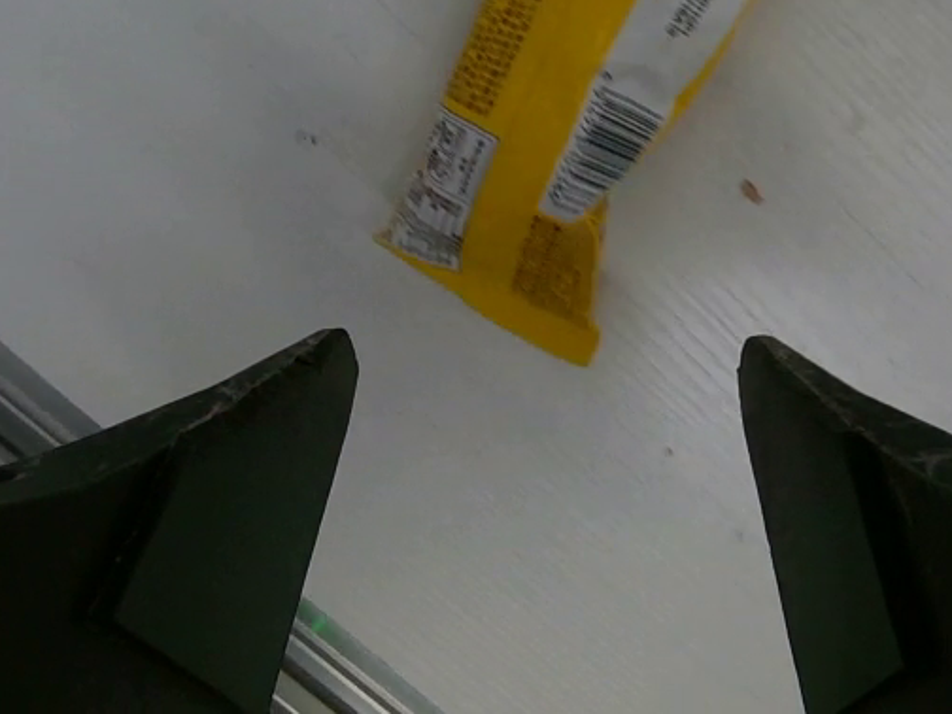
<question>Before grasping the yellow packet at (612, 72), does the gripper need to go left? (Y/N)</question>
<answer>N.</answer>
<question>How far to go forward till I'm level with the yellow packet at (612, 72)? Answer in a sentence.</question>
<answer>The along-axis distance from the fingertips to the yellow packet at (612, 72) works out to 2.1in.</answer>
